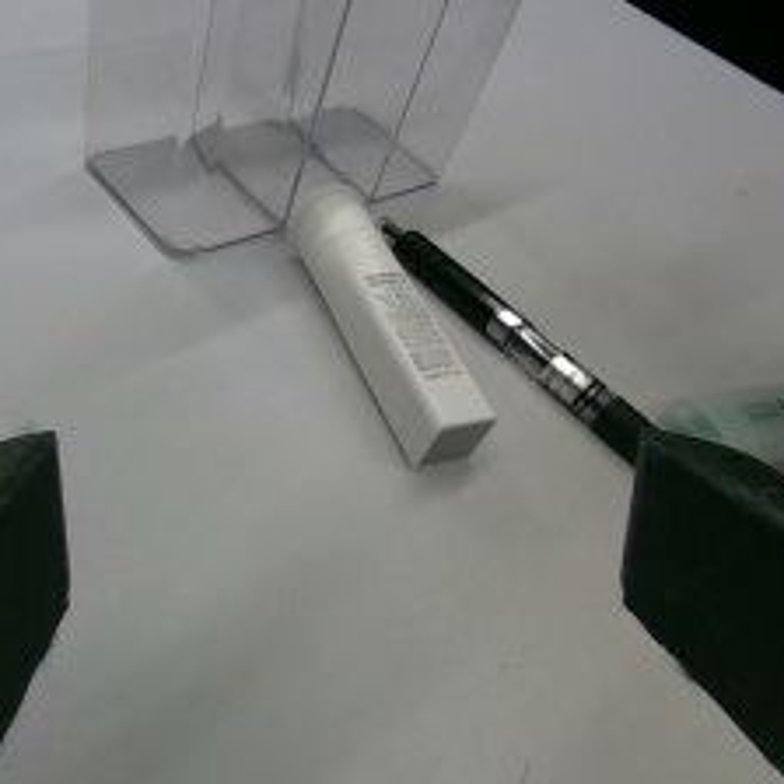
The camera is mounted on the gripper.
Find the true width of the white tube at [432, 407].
23 mm

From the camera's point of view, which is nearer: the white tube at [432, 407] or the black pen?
the white tube

